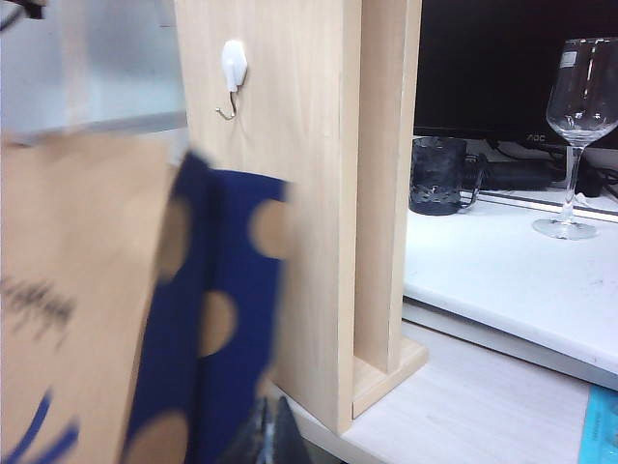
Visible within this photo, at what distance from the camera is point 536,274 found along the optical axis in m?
0.450

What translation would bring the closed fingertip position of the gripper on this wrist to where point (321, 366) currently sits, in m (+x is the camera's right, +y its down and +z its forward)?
(0.014, 0.066, 0.238)

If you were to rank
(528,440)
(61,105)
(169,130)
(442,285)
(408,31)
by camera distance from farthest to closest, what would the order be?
(169,130) → (61,105) → (442,285) → (528,440) → (408,31)

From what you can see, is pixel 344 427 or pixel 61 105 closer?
pixel 344 427

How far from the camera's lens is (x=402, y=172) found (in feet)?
1.068

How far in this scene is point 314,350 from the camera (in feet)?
1.100

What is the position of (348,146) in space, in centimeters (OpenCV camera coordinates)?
(2.1, -5.2, 27.3)

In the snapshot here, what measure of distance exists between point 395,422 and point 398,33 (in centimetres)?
28.7

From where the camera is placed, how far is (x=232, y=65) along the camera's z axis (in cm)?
32.4

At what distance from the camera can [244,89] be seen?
32.7 cm

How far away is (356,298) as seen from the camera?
373 millimetres

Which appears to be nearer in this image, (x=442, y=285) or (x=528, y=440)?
(x=528, y=440)

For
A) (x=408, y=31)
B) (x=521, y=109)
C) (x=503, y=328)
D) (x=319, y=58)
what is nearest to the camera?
(x=319, y=58)

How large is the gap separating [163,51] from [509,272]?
2.636 feet

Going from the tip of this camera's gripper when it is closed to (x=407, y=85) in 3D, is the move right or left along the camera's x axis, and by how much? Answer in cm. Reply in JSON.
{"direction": "right", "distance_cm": 7.4}

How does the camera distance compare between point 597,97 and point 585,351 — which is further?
point 597,97

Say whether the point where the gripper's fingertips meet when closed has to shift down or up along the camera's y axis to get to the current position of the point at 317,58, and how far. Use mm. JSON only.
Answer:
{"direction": "up", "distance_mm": 141}

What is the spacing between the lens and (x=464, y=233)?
0.553 metres

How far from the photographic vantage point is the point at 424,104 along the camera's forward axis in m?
0.740

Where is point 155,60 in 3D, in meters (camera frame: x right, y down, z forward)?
(-0.327, -0.350, 0.909)

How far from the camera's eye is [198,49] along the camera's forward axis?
0.363 metres

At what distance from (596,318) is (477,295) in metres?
0.096

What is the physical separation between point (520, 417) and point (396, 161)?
22.4 centimetres

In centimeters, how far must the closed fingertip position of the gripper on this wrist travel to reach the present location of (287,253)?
23.9

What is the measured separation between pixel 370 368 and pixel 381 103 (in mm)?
219

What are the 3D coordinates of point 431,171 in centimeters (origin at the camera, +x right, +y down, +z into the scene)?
(16.0, -8.1, 60.3)

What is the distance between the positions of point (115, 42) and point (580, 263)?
0.860 metres
